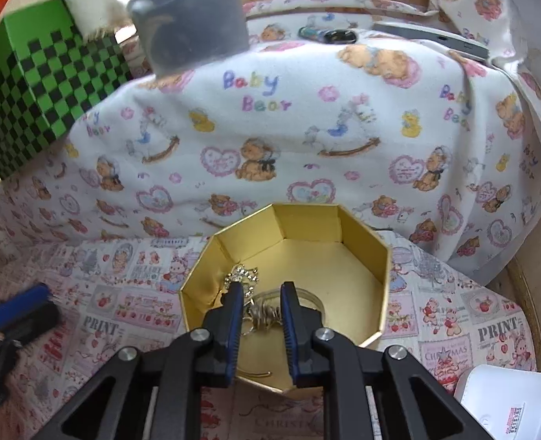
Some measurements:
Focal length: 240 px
> Camera distance of the spot at pixel (129, 351)? Tell me briefly.
I'd estimate 6.2 centimeters.
> What is the Euclidean distance between the spot at pixel (385, 249) and the spot at pixel (170, 166)? Tell me briefly.
I'd say 15.6 centimeters.
> Give me the range from the camera to the spot at pixel (385, 249). Tell me briefly.
About 12.1 centimeters from the camera.
> What's the depth to the spot at pixel (379, 211)? Tell me briefly.
It's 18.0 centimeters away.
> how much deeper in the frame is the spot at pixel (170, 166) than the spot at pixel (238, 84)
Tell me briefly.
5.1 centimeters behind.
